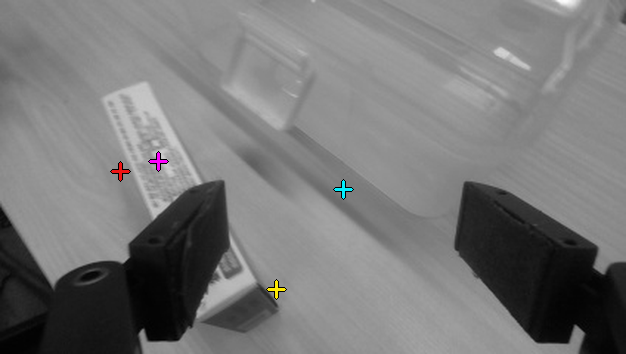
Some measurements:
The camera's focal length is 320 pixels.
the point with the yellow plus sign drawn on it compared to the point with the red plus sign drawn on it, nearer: point with the yellow plus sign drawn on it
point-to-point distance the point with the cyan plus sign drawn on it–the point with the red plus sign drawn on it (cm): 19
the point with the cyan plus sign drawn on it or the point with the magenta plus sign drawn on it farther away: point with the cyan plus sign drawn on it
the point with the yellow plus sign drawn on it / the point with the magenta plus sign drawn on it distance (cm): 12
